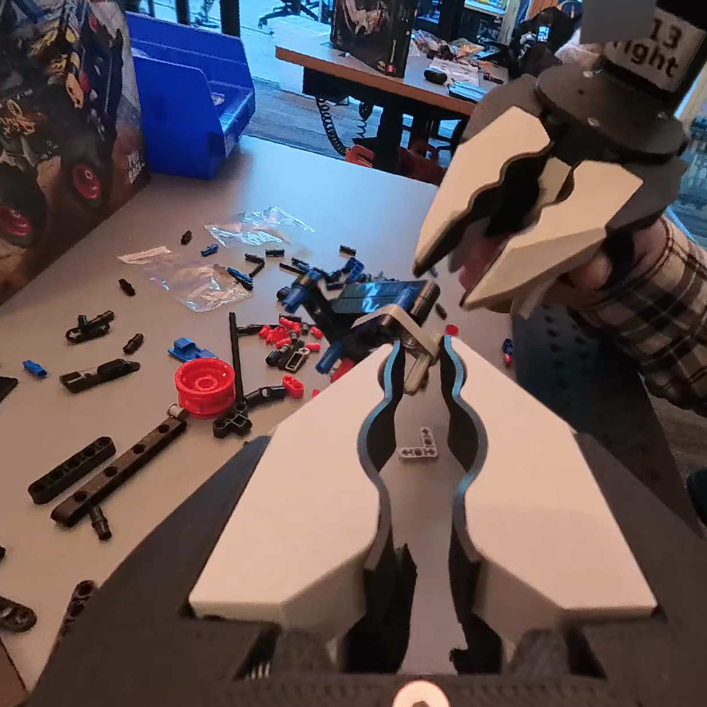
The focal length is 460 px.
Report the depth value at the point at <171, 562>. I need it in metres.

0.072 m

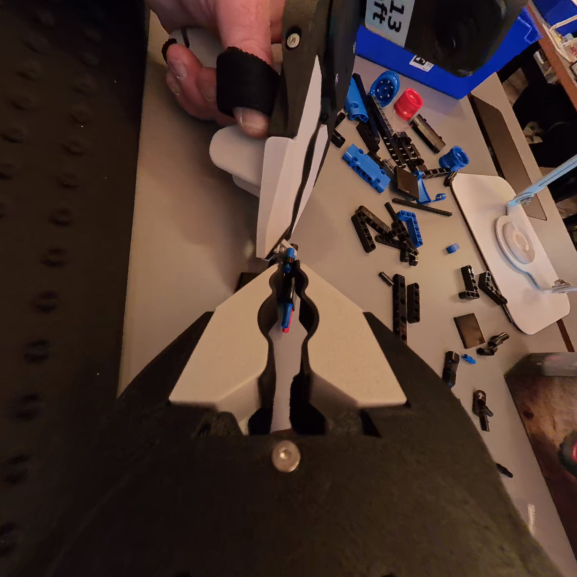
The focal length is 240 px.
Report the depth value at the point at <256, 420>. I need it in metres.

0.148 m

